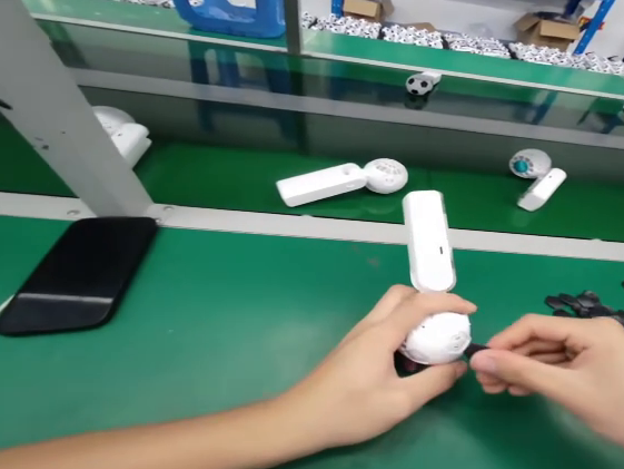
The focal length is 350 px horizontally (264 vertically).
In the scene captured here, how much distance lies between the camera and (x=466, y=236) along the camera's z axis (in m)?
0.454

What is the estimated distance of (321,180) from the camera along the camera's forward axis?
0.456m

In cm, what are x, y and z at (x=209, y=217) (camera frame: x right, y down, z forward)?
(-10.8, -2.8, 44.2)

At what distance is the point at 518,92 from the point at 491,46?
0.652 m

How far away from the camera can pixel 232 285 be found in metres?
0.377

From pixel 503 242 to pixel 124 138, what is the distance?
53.4cm

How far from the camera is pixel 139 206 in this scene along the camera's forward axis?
1.497 ft

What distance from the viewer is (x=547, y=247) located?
0.414 meters

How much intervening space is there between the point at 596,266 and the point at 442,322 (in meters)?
0.290

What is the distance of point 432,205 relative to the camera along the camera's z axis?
0.270m

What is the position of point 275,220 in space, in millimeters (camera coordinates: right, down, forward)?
(-38, -22, 429)

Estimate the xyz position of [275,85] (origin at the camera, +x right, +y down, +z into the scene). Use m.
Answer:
(-0.112, -0.598, 1.055)

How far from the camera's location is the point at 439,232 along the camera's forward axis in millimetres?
267

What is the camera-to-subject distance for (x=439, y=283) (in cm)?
26.4

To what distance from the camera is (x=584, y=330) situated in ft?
0.634

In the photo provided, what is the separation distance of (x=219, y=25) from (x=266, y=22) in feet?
0.492
